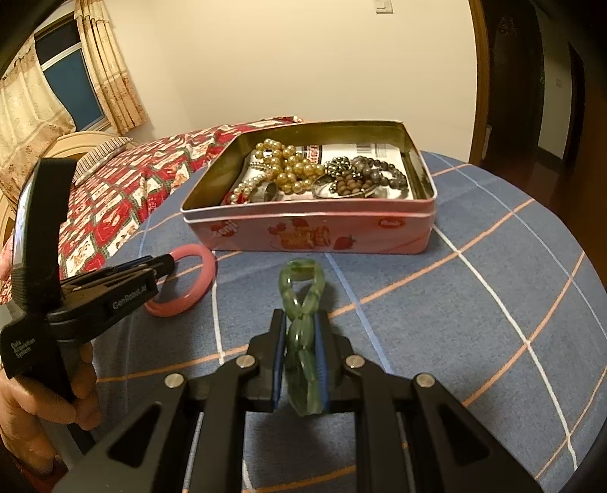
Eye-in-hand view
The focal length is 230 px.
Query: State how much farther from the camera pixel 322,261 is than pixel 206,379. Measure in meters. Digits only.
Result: 0.097
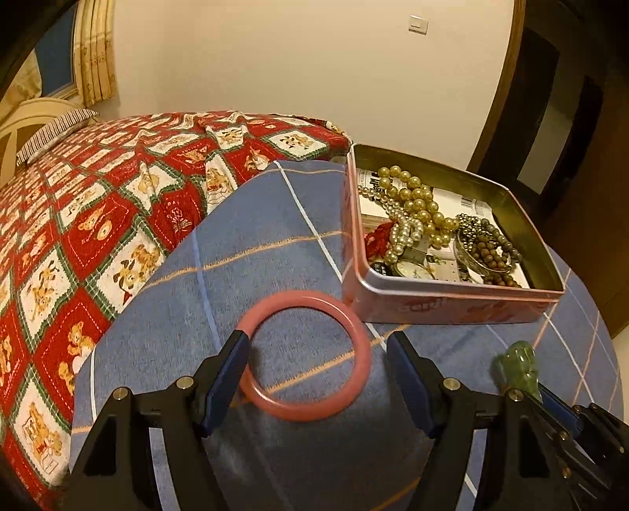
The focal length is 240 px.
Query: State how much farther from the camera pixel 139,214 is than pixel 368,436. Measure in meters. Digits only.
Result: 0.077
